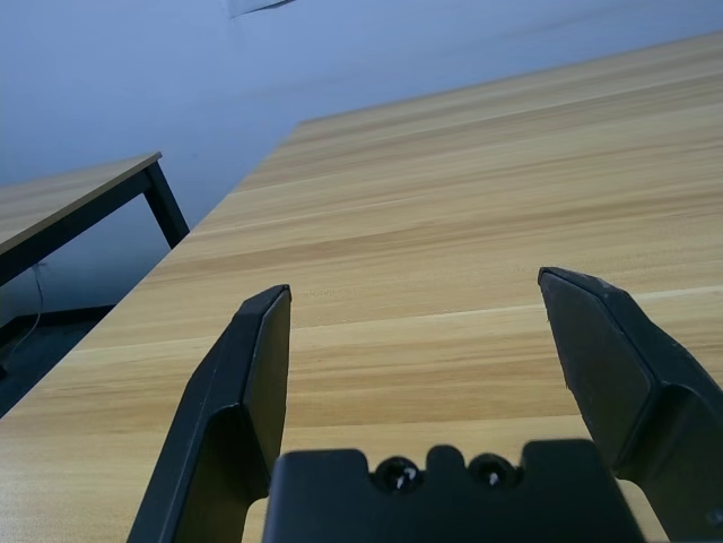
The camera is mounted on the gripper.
Prompt: how about the spot at x=154, y=71, is it farther than 60 cm from the camera
Response: Yes

Prompt: Figure out the depth difference between the spot at x=106, y=301 and the closer spot at x=318, y=369
Response: 134.9 cm

Prompt: how far away is the spot at x=245, y=158 from the spot at x=106, y=301
Response: 84.5 cm

Prompt: In terms of depth, which comes first from the camera: the spot at x=245, y=158 or the spot at x=486, y=231?
Response: The spot at x=486, y=231

Prompt: Depth reading at the spot at x=336, y=301?
Response: 35.5 cm

